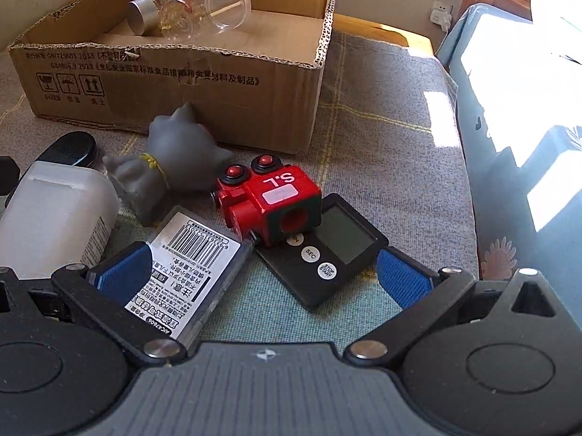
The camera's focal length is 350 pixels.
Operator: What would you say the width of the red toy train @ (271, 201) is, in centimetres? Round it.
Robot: 5 centimetres.
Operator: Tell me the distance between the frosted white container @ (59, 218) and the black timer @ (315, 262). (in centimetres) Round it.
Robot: 14 centimetres.
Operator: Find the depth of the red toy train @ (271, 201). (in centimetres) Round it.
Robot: 19 centimetres.
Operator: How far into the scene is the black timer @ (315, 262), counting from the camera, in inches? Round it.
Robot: 8 inches.
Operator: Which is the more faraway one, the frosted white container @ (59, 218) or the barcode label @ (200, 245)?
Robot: The barcode label.
